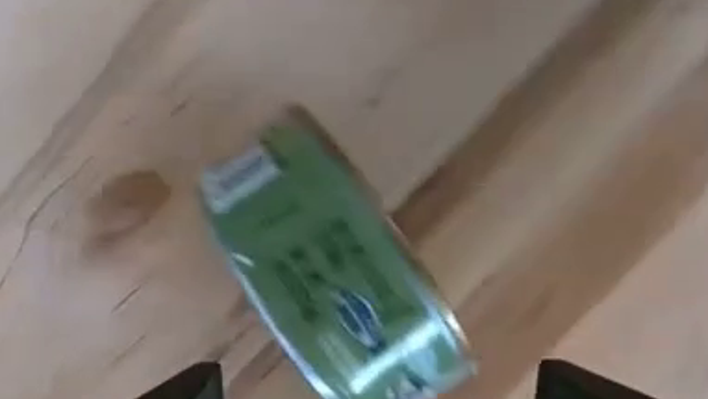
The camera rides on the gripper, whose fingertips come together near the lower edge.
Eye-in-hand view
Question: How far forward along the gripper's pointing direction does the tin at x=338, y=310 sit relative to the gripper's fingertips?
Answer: 0.018 metres more.

